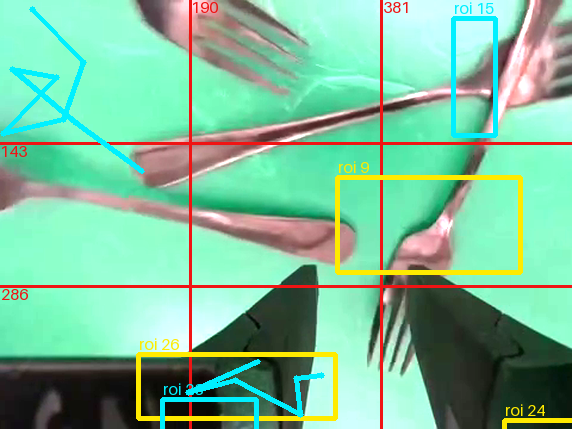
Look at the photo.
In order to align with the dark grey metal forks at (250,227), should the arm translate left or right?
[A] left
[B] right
A

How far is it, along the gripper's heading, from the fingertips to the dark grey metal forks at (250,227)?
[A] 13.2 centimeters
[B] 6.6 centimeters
B

